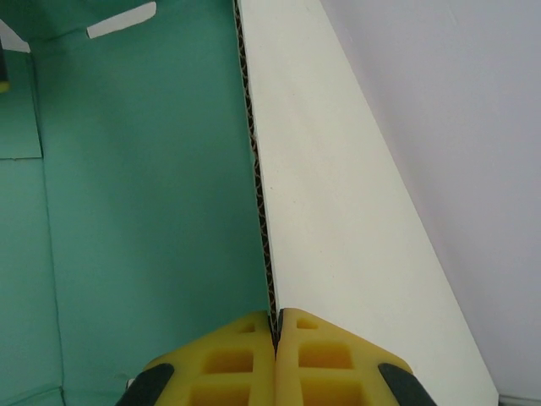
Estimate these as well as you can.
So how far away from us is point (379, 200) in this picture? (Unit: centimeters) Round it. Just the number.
39
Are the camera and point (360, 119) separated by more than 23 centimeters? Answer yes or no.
yes
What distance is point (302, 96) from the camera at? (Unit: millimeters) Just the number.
329
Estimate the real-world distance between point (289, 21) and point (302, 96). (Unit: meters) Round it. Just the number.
0.09
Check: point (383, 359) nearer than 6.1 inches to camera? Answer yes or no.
yes
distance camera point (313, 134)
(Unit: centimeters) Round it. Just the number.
33
